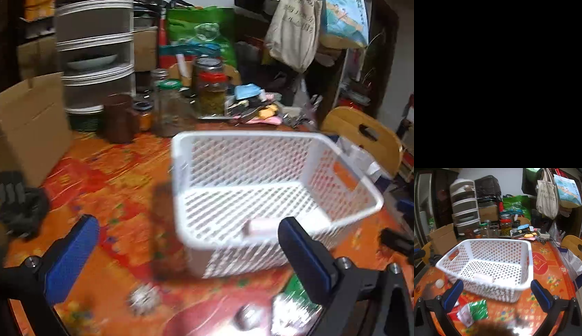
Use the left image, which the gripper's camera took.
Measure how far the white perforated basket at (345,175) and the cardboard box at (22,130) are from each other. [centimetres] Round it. 60
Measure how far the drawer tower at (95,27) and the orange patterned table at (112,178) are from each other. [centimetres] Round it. 38
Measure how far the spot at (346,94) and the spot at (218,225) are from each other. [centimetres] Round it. 222
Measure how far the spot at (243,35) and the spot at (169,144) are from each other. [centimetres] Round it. 100
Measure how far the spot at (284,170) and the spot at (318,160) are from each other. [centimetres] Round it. 8
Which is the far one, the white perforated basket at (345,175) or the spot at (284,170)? spot at (284,170)
